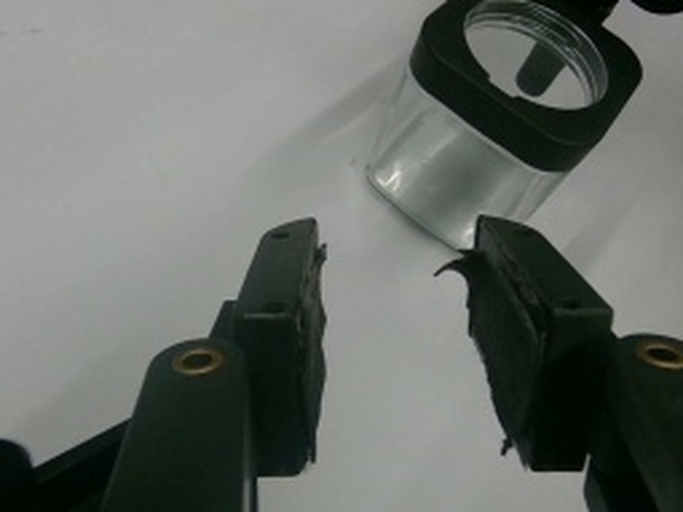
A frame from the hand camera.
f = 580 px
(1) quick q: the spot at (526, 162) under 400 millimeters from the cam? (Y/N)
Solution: Y
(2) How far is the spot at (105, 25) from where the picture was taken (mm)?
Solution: ~281 millimeters
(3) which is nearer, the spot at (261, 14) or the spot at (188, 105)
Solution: The spot at (188, 105)
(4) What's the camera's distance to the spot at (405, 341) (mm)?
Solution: ~235 millimeters
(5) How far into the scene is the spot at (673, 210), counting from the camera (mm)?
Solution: ~314 millimeters
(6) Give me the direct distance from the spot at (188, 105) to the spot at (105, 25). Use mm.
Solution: ~60 millimeters
